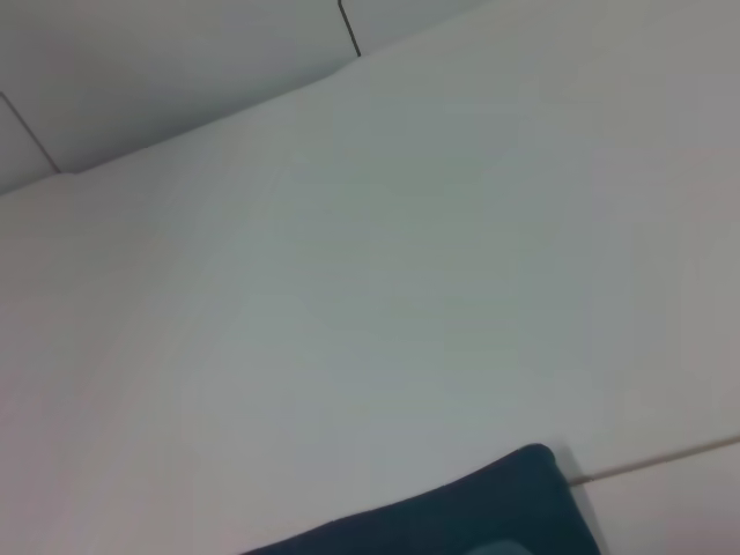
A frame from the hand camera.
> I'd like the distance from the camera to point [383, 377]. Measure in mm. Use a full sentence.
The camera is separated from point [383, 377] by 397 mm.
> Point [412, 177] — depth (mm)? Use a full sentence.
The estimated depth of point [412, 177] from the camera is 560 mm.
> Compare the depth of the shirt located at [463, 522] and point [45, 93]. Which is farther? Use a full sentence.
As for the shirt located at [463, 522] and point [45, 93], the farther away is point [45, 93].
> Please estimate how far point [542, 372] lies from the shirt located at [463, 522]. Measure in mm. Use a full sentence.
Between point [542, 372] and the shirt located at [463, 522], the distance is 90 mm.
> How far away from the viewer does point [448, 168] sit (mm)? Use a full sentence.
The camera is separated from point [448, 168] by 550 mm.
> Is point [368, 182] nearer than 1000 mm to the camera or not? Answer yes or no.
Yes
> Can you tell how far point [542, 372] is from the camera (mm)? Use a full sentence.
Along the camera's viewing axis, point [542, 372] is 359 mm out.
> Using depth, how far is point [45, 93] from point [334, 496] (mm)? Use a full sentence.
The real-world distance between point [45, 93] and point [334, 496] is approximately 640 mm.
